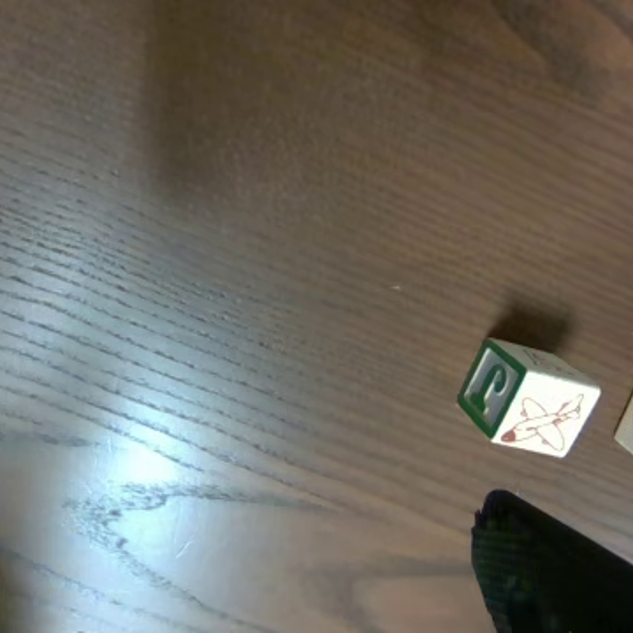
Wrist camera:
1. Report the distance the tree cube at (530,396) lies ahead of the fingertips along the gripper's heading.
Estimated 0.093 m.
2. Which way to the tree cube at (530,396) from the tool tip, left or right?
right
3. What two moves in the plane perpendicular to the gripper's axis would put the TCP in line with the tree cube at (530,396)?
The gripper should go 0.103 m right and 0.038 m down.
